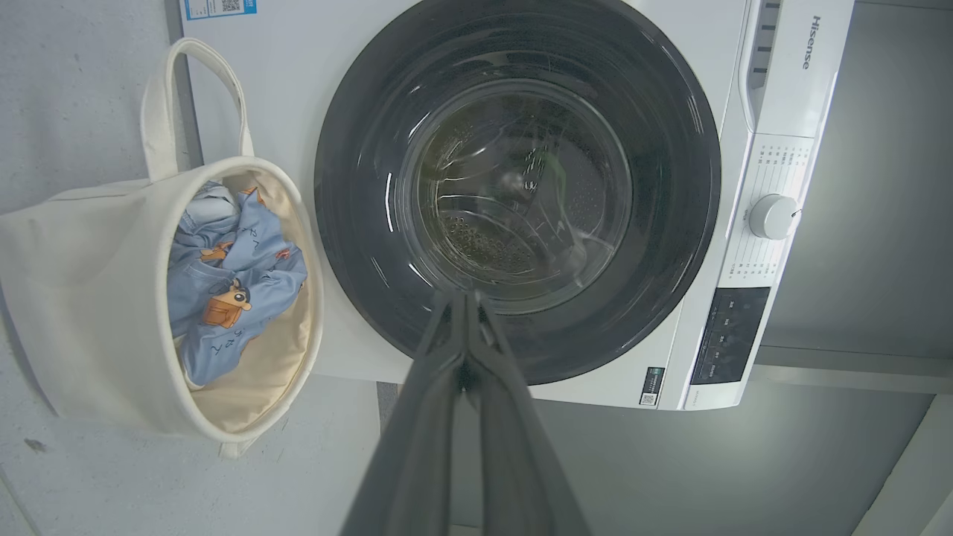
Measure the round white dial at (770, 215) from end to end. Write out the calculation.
Real size ~ 5.9 cm
Opposite edges: (751, 211), (798, 222)
Size in the image = sqrt((798 - 751)**2 + (222 - 211)**2) = 48 px
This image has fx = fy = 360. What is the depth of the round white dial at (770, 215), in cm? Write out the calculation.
Depth = focal length * real size / size in the image = 360 * 5.9 / 48 = 44.2 cm
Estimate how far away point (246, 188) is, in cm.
43.3
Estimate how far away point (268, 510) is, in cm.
78.2
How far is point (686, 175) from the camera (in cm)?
41.5
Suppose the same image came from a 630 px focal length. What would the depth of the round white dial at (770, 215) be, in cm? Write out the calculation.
Depth = focal length * real size / size in the image = 630 * 5.9 / 48 = 77.4 cm
